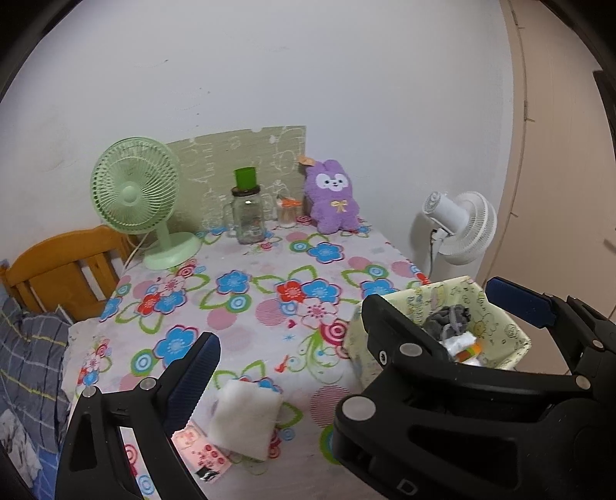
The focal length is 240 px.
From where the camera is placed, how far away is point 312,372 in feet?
0.962

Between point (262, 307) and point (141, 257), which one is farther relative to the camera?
point (141, 257)

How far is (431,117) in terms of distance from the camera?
0.647 metres

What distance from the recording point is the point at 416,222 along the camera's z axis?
88.3 centimetres

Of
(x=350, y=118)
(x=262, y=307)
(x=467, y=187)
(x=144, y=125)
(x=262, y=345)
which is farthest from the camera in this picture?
(x=467, y=187)

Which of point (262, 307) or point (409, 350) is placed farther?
point (262, 307)

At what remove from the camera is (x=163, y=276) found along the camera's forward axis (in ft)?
1.553

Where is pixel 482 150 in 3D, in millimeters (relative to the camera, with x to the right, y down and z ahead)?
(780, -539, 768)

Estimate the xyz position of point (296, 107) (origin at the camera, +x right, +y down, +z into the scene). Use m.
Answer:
(-0.040, -0.448, 0.547)

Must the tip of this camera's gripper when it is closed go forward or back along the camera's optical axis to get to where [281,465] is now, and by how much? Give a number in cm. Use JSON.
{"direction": "forward", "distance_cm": 5.9}

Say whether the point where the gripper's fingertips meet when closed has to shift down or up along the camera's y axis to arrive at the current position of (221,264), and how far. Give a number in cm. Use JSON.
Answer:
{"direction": "up", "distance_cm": 4.4}

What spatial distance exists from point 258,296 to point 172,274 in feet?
0.760

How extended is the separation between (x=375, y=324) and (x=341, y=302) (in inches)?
12.51

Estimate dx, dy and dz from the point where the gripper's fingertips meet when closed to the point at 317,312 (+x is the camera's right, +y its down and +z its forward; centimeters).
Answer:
(1.2, 3.8, 25.5)

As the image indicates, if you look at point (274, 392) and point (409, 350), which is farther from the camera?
point (274, 392)

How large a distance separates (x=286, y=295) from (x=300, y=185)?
39.6 centimetres

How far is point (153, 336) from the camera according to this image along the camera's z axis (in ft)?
1.085

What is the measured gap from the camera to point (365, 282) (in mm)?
449

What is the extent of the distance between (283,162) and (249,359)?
21.21 inches

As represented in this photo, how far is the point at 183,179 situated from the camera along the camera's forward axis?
1.854 feet

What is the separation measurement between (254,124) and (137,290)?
513 mm

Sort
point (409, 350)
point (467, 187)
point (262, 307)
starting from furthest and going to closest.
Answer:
point (467, 187), point (262, 307), point (409, 350)

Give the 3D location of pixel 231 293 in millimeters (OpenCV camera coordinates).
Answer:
(-150, 46, 427)

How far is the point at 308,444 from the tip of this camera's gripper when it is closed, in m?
0.180

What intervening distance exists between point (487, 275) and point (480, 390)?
4.673ft

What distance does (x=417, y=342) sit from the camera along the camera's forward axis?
0.072 m

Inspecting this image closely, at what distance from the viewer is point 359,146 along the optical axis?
66.0cm
